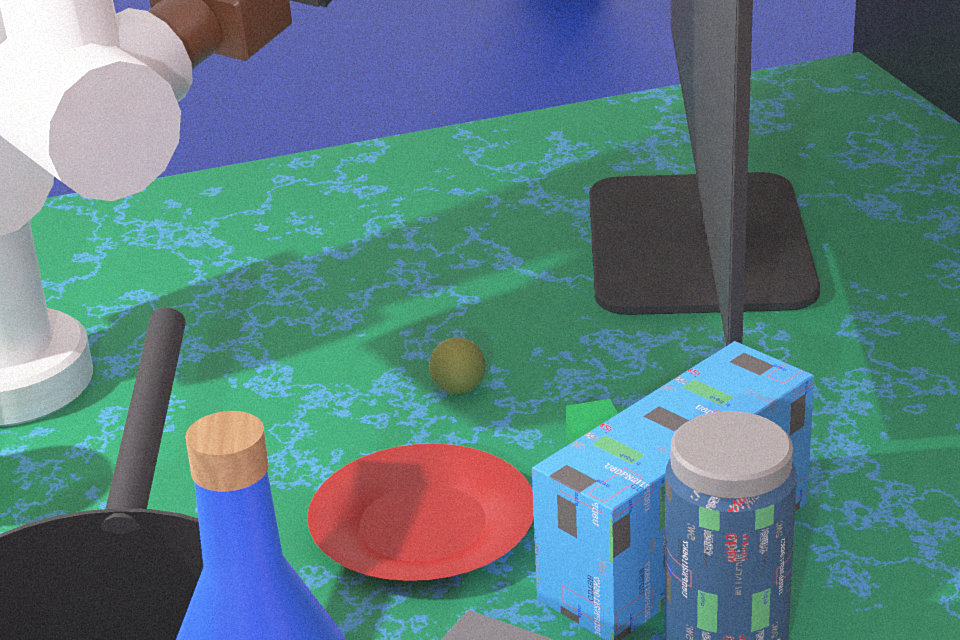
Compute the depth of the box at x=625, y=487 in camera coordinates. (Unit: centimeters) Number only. 99.2
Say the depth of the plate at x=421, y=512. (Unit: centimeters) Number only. 113.6
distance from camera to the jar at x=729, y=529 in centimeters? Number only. 94.1
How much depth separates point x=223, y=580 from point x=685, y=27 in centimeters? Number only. 74.0
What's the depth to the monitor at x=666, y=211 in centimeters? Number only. 146.4
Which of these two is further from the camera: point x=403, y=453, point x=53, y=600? point x=403, y=453
